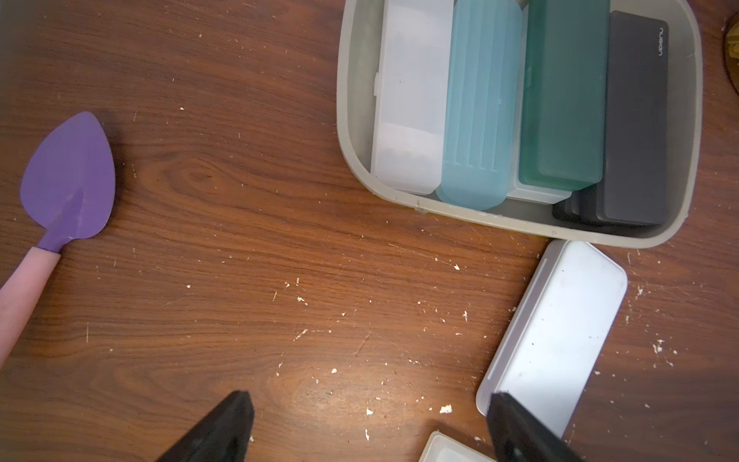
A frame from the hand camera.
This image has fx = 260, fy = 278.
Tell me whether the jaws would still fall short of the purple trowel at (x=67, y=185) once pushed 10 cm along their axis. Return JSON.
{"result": true}
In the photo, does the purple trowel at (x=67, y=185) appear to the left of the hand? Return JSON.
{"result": true}
